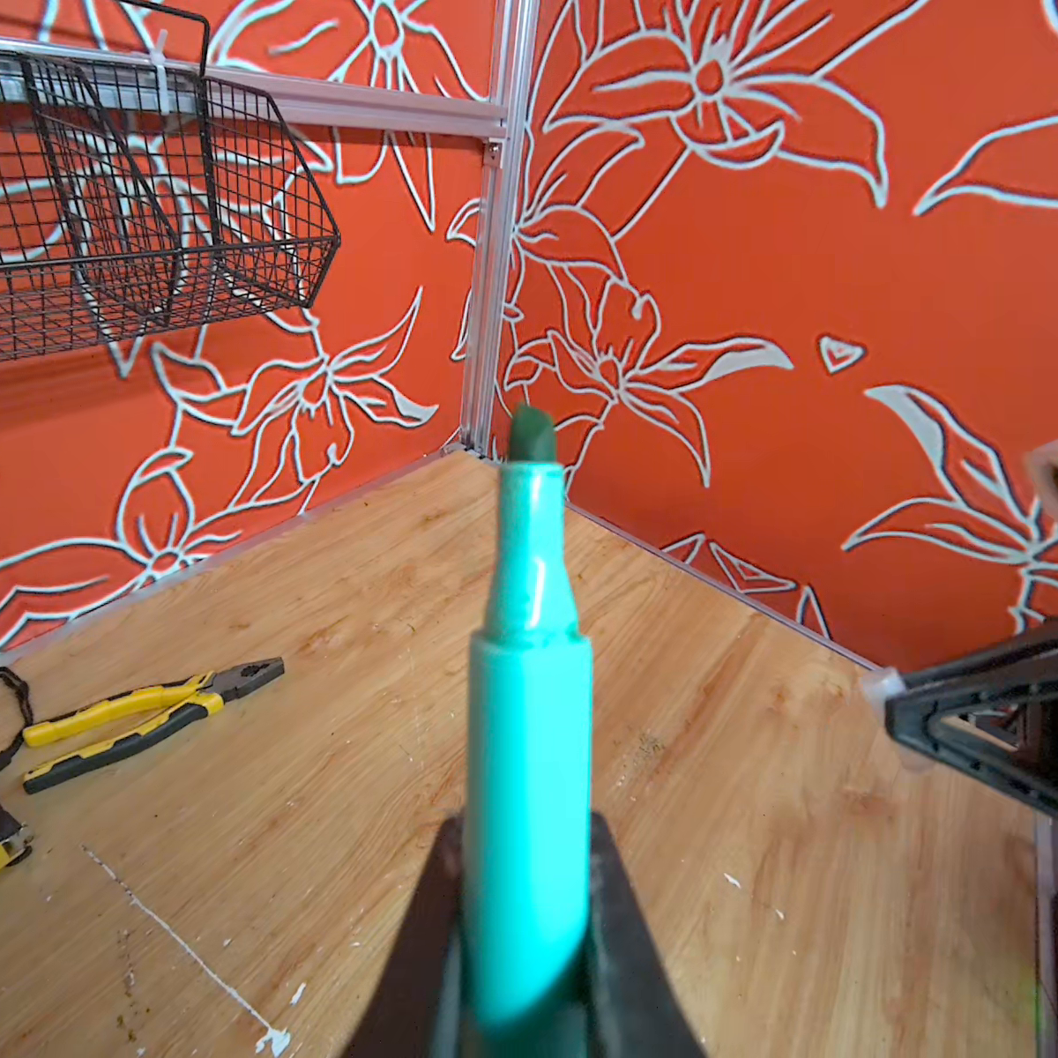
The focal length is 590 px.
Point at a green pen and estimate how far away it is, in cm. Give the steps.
Pixel: (528, 670)
Edges: (468, 729), (591, 731)
Size in pixels = sqrt((591 - 468)^2 + (731 - 729)^2) = 123 px
Real size ≈ 1.5 cm
Distance = focal length * real size / size in pixels = 590 * 1.5 / 123 = 7.2 cm
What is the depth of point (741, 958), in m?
0.38
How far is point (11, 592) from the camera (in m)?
0.50
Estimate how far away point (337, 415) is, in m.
0.71
